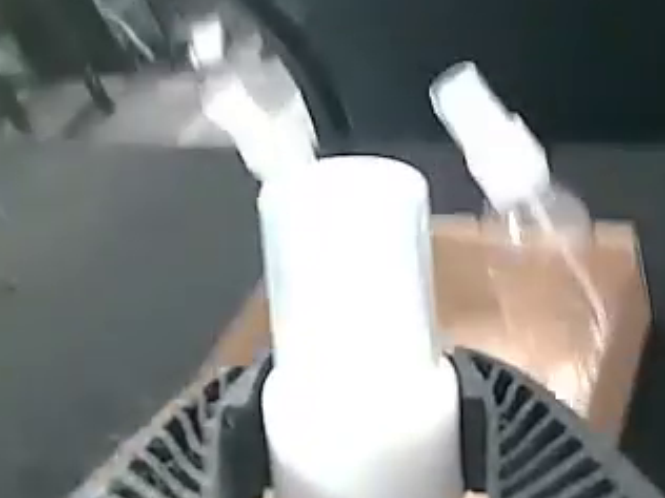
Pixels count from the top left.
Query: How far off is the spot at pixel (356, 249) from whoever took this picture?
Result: ~0.102 metres.
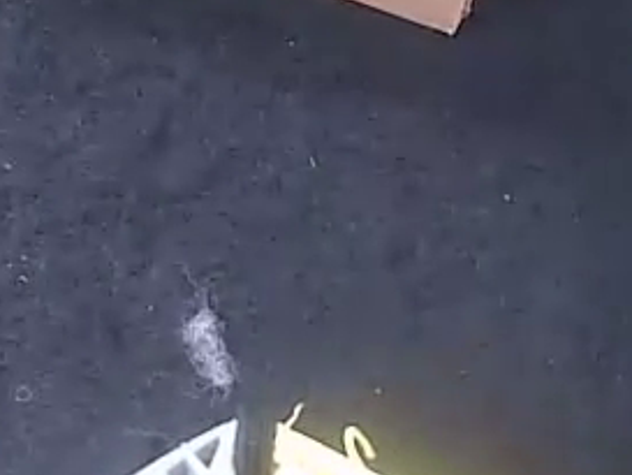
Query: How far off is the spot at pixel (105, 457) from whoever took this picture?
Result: ~0.167 metres.
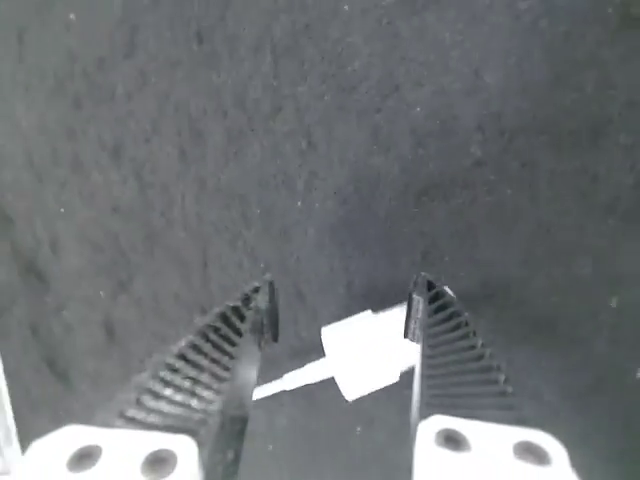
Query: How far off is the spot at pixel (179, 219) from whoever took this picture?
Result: ~0.158 metres.
